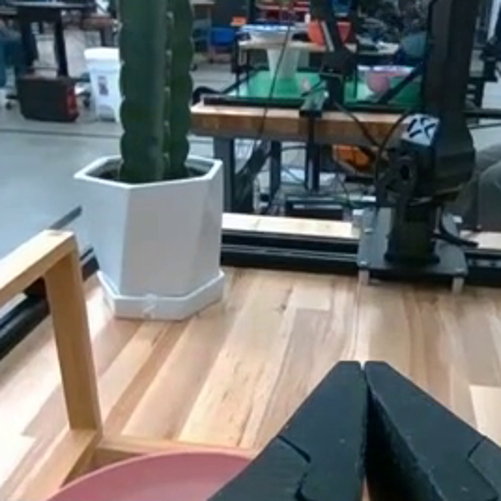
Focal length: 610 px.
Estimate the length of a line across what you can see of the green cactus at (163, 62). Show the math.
Actual size ≈ 6.4 cm
Opposite edges: (122, 62), (191, 62)
Size in pixels = 191 − 122 = 69 px
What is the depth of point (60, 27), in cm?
438.5
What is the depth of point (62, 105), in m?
4.495
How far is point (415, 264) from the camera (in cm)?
68.9
